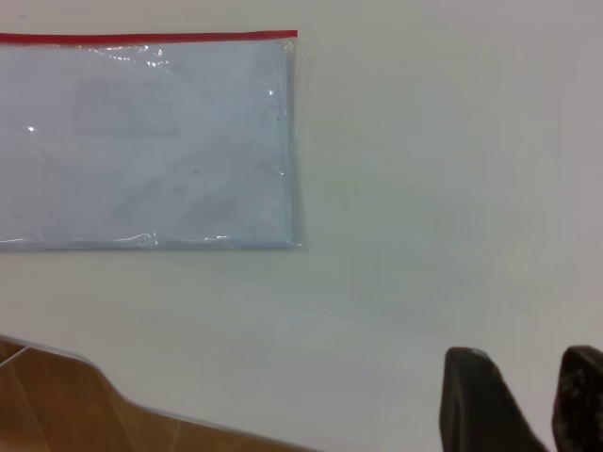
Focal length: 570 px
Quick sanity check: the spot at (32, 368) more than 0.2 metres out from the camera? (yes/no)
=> Yes
